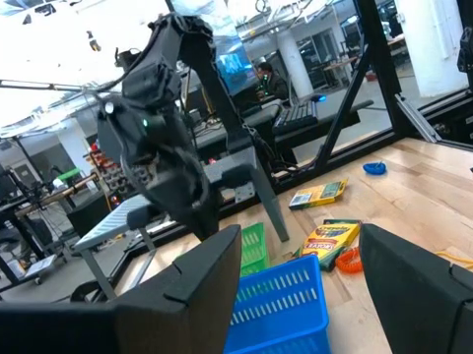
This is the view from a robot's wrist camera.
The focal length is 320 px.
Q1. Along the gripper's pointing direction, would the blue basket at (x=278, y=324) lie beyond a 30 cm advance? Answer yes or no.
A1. No

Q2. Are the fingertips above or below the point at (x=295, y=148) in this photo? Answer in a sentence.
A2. The fingertips appear below the point at (x=295, y=148) in the photo.

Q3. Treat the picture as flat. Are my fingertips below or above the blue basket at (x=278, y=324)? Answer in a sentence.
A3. The fingertips appear above the blue basket at (x=278, y=324) in the picture.

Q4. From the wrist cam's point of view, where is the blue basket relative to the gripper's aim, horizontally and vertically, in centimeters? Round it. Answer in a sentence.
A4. To center the blue basket on the tool axis, the gripper moves 1 cm left and 22 cm down.

